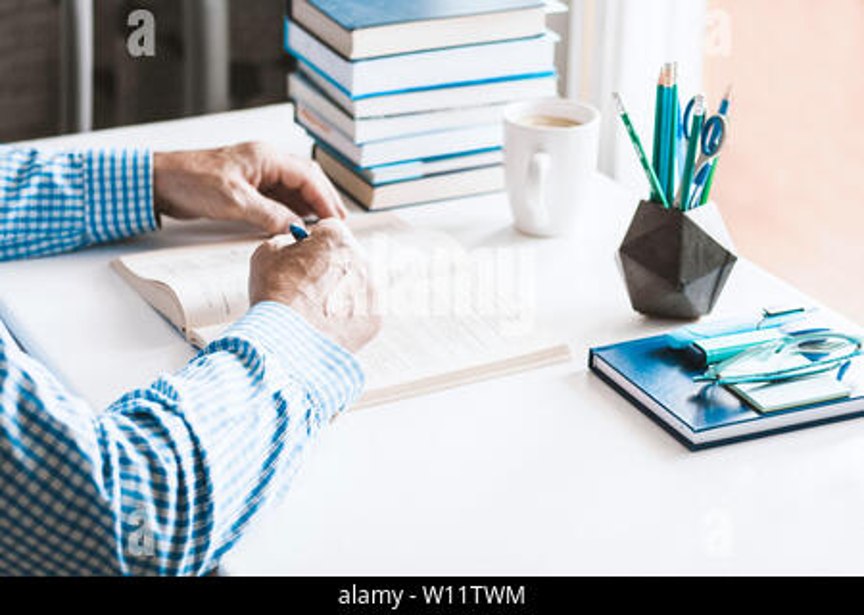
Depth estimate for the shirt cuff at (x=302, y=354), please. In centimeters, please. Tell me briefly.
About 110.0cm from the camera.
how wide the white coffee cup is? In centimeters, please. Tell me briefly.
That'd be about 7.1cm.
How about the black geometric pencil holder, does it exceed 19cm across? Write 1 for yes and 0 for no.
0
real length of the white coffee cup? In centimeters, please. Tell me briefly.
It measures roughly 10.7cm.
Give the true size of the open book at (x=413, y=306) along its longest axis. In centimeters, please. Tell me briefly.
It's 32.5cm long.
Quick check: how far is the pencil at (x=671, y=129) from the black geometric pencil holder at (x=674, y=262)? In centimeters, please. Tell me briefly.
Somewhere around 9.3cm.
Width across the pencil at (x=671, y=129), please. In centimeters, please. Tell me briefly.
Around 0.7cm across.
